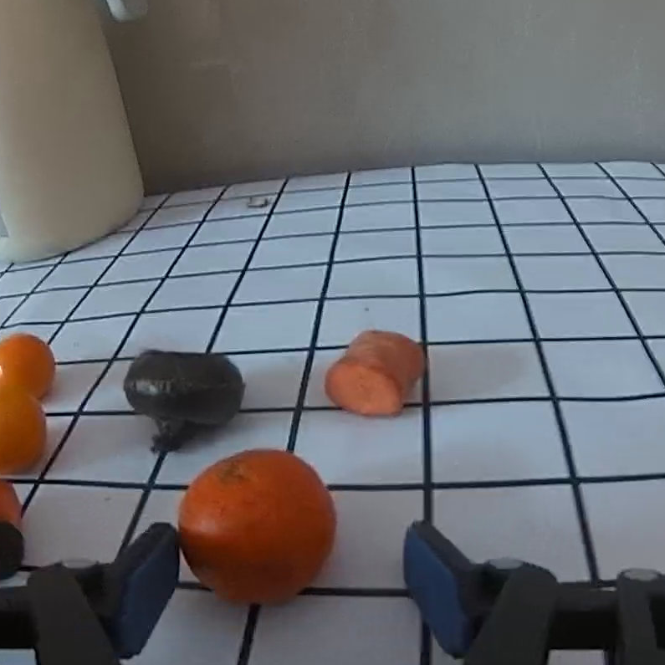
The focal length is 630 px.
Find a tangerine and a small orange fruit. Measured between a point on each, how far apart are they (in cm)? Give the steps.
Tangerine: pixel (23, 360), depth ~ 25.1 cm
Small orange fruit: pixel (259, 515), depth ~ 15.1 cm
Gap in the image plane ~ 11.7 cm
Depth gap = 25.1 - 15.1 = 10.0 cm
Straight-line distance = sqrt(gap in the image plane**2 + depth gap**2) = sqrt(11.7**2 + 10.0**2) = 15.4 cm
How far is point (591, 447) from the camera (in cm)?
19.2
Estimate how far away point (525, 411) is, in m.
0.211
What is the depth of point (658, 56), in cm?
36.1
